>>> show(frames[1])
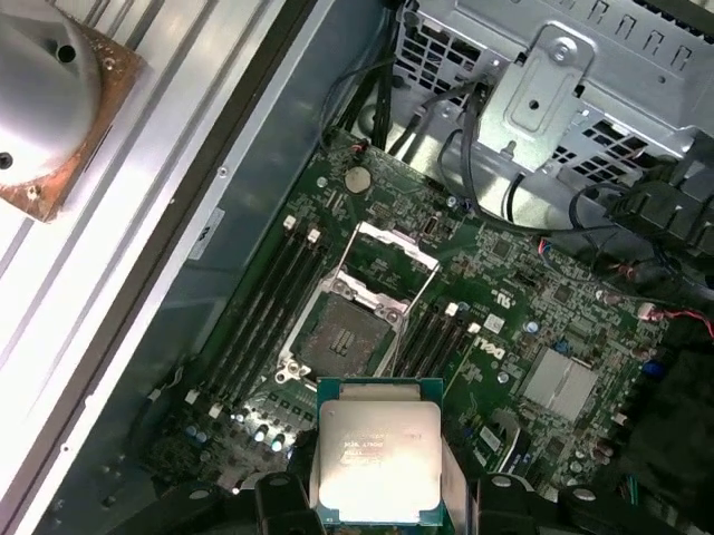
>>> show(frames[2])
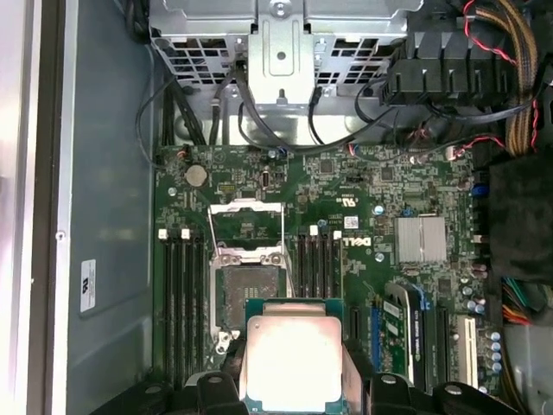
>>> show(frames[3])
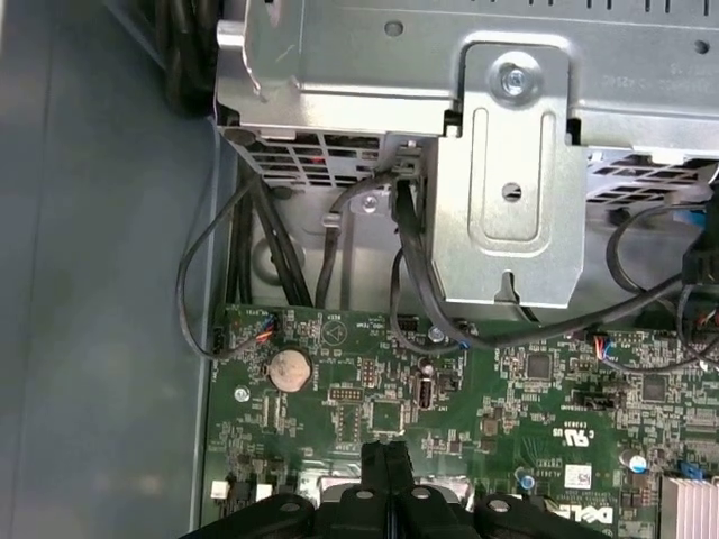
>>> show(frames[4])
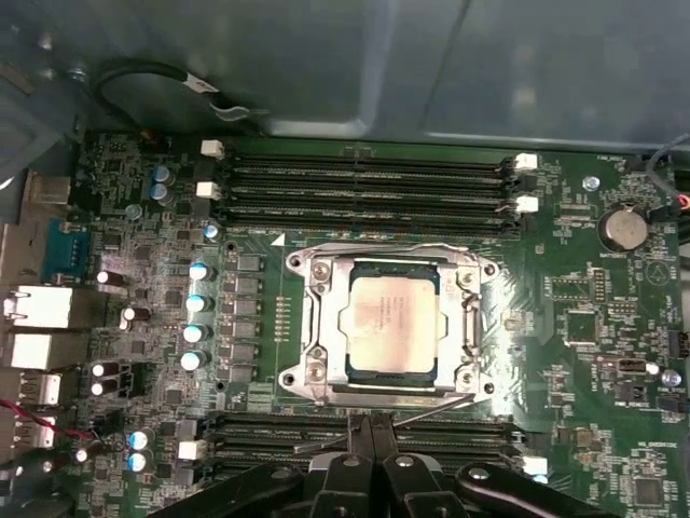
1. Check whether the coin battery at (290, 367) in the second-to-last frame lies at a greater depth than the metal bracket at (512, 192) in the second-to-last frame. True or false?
True
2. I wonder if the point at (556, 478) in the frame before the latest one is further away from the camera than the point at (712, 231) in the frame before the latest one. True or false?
True
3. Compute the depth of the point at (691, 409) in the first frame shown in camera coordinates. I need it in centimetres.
Approximately 27.9 cm
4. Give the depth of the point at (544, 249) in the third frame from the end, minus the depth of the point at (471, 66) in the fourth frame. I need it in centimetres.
8.8 cm
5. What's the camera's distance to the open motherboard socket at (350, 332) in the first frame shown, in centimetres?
Approximately 33.8 cm
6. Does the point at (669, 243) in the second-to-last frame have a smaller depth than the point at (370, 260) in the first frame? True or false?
True
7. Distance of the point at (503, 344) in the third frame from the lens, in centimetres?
Approximately 20.8 cm
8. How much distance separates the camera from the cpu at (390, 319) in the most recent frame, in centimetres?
Approximately 19.6 cm
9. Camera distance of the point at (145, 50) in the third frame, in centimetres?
Approximately 14.6 cm
